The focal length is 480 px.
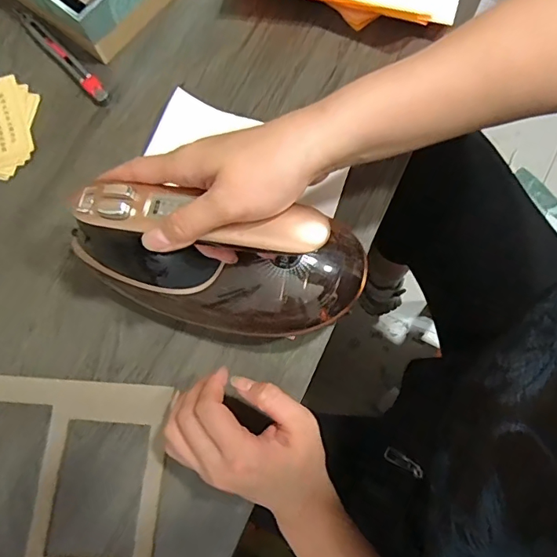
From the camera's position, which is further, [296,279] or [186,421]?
[296,279]

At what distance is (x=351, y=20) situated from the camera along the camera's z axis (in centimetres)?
50.1

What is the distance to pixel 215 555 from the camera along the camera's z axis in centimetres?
37.2

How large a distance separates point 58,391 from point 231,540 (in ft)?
0.64

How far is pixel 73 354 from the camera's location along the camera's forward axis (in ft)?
1.44

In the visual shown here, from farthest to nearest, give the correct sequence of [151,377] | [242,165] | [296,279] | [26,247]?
[26,247] > [151,377] > [296,279] > [242,165]

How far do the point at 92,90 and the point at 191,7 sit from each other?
5.65 inches

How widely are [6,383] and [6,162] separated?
21.2 centimetres

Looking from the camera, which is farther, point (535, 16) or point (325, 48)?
point (325, 48)

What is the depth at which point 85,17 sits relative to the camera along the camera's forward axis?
47.1cm

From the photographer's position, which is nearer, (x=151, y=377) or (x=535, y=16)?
(x=535, y=16)

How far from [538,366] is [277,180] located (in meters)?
0.19

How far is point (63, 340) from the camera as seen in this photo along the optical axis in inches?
17.47

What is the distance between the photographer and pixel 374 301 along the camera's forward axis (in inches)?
38.11

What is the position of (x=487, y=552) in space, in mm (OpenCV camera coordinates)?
(113, 149, 246)

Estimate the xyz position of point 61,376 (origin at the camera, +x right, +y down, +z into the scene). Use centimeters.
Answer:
(-18.7, 8.5, 43.2)

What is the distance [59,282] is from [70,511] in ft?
0.65

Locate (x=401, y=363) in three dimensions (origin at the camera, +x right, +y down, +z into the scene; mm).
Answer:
(288, 199, 1097)

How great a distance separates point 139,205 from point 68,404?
203mm

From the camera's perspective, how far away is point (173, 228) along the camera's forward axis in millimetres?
301

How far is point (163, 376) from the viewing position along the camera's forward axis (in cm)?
42.3

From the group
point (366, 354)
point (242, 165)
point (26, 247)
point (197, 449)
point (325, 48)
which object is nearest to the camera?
point (242, 165)

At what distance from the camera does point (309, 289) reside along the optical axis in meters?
0.38
